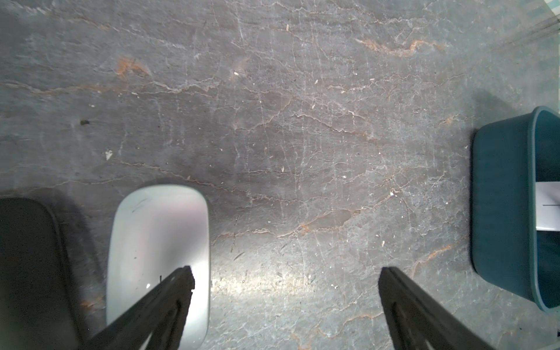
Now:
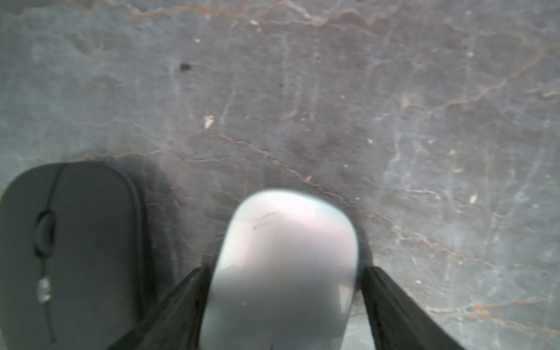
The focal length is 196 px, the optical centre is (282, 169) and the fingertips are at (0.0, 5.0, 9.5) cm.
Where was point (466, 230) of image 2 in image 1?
[284, 186]
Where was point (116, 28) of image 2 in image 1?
[18, 102]
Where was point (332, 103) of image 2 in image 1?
[194, 132]
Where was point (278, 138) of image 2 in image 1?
[163, 157]
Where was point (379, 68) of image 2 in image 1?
[216, 112]
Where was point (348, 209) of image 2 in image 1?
[218, 190]
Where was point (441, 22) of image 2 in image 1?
[242, 88]
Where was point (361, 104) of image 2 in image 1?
[211, 131]
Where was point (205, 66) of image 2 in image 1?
[101, 121]
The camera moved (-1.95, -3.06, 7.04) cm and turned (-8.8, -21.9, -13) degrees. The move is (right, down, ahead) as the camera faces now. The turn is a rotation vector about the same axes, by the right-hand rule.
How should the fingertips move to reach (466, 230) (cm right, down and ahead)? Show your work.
Match in image 1: (284, 186)
Lens distortion: small
Without the rotation = (284, 186) rotated by (8.8, 21.9, 13) degrees = (362, 165)
Disparity in x = 362 - 466 = -104 px
Pixels from centre = 362 - 282 = 80 px
Depth = (focal length · move right - pixels from centre · move ahead) / disparity = (196 · (-1.95) - 80 · 7.04) / (-104) = (-382.2 - 563.2) / (-104) = -945.4 / (-104) = 9.1 cm
Right of the camera = (x - centre x) · depth / focal length = (466 - 282) · 9.1 / 196 = 8.5 cm
Down from the camera = (y - centre y) · depth / focal length = (230 - 169) · 9.1 / 196 = 2.8 cm
From the fingertips = (right, down, depth) - fingertips = (8.5, 2.8, 9.1) - (0.0, 5.0, 9.5) = (8.5, -2.2, -0.4) cm
Between the fingers? no
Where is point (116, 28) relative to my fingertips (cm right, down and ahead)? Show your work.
Match in image 1: (18, 102)
Lens distortion: small
Without the rotation = (18, 102) rotated by (8.8, 21.9, 13) degrees = (169, 55)
Disparity in x = 169 - 116 = 53 px
Pixels from centre = 169 - 282 = -113 px
Depth = (focal length · move right - pixels from centre · move ahead) / disparity = (196 · (-1.95) - (-113) · 7.04) / 53 = (-382.2 - (-795.52)) / 53 = 413.32 / 53 = 7.8 cm
Right of the camera ≈ -6.6 cm
Down from the camera ≈ -5.3 cm
From the fingertips = (right, down, depth) - fingertips = (-6.6, -5.3, 7.8) - (0.0, 5.0, 9.5) = (-6.6, -10.3, -1.7) cm
Between the fingers? no
